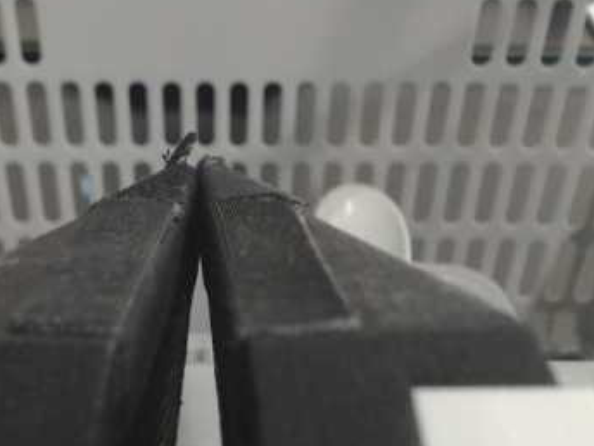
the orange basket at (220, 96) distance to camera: Not in frame
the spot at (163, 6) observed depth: 18 inches
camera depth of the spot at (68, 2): 18 inches
